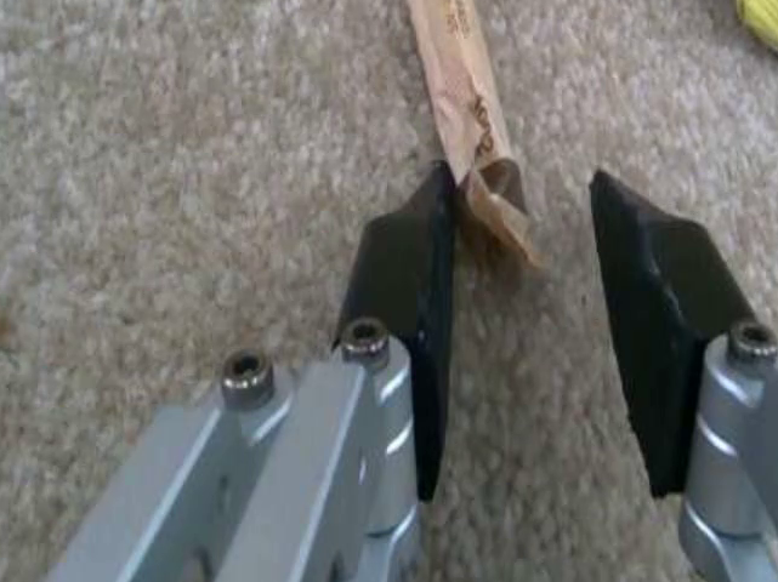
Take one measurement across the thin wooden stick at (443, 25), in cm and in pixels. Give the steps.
Physical size ≈ 1.5 cm
Opposite edges: (416, 33), (478, 17)
Size in the image = √((478 - 416)² + (33 - 17)²) = 64 px
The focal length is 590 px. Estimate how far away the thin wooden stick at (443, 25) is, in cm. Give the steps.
Depth = focal length × physical size / size in the image = 590 × 1.5 / 64 = 13.8 cm
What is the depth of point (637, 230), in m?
0.105
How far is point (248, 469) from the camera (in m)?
0.076
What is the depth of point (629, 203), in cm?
11.3
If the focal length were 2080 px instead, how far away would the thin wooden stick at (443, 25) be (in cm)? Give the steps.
Depth = focal length × physical size / size in the image = 2080 × 1.5 / 64 = 48.8 cm
